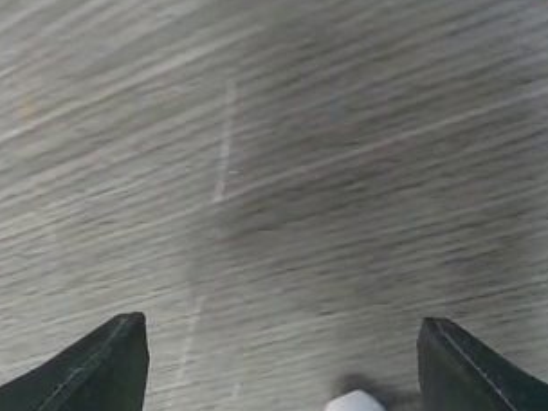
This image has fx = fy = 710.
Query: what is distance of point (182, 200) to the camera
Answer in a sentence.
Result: The estimated depth of point (182, 200) from the camera is 16.9 cm.
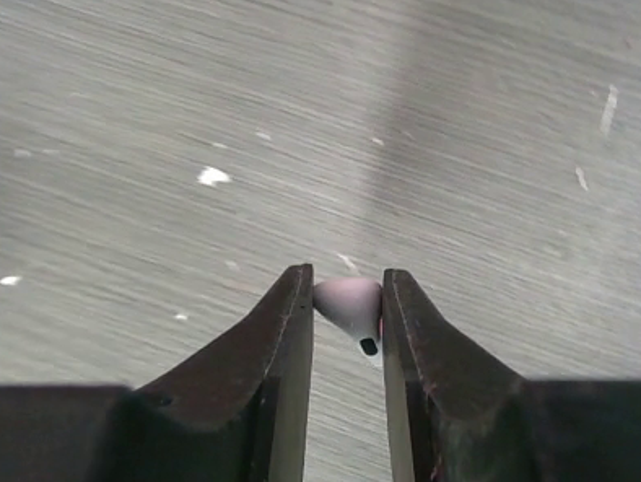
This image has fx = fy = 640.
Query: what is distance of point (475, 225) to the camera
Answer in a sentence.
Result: The estimated depth of point (475, 225) from the camera is 24.3 cm.
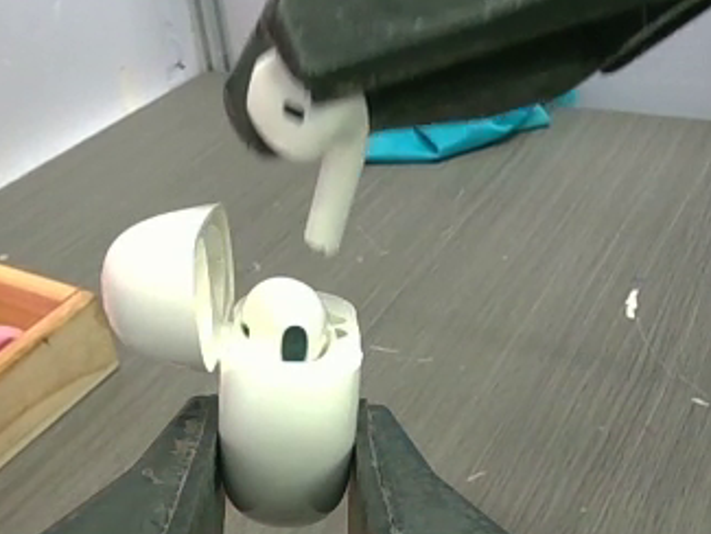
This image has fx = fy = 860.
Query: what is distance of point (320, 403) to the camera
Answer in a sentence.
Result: The estimated depth of point (320, 403) from the camera is 11.4 cm.
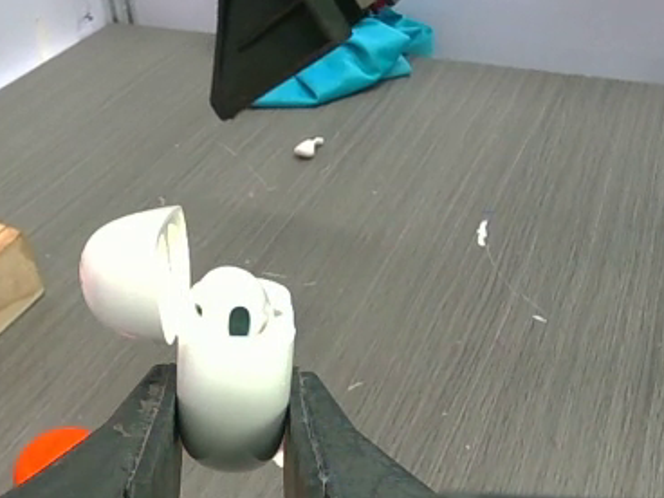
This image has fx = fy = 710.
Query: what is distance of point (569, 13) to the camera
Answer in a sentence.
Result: The estimated depth of point (569, 13) from the camera is 74.6 cm.
